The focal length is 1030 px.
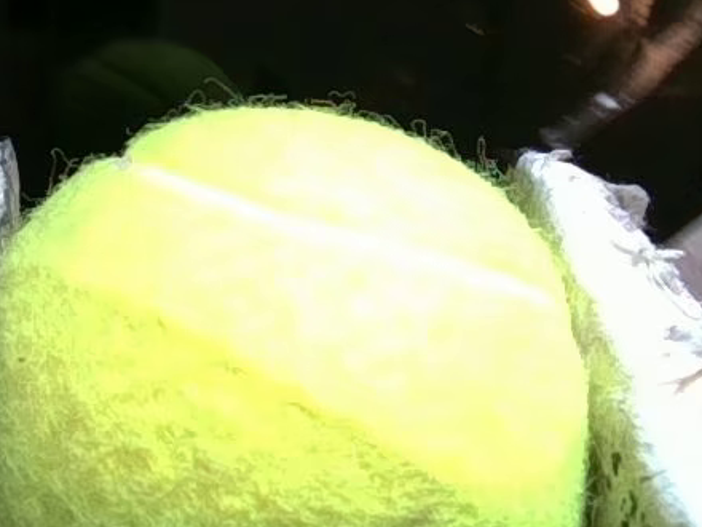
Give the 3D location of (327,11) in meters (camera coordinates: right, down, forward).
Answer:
(-0.006, -0.052, 0.215)

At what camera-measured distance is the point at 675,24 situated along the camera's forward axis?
0.237m

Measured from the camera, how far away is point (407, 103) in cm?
22.4

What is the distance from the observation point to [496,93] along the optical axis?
0.228 metres

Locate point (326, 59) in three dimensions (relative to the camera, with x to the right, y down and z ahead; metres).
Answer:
(-0.006, -0.043, 0.217)

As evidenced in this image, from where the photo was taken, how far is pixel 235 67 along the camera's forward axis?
0.213 m

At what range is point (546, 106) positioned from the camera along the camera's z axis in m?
0.232

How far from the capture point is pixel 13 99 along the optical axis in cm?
20.2

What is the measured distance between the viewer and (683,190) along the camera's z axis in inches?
9.69

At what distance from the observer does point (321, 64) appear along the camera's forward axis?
217mm

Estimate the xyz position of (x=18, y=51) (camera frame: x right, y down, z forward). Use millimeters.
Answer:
(-68, -43, 200)

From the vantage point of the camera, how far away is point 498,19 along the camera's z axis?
8.87 inches
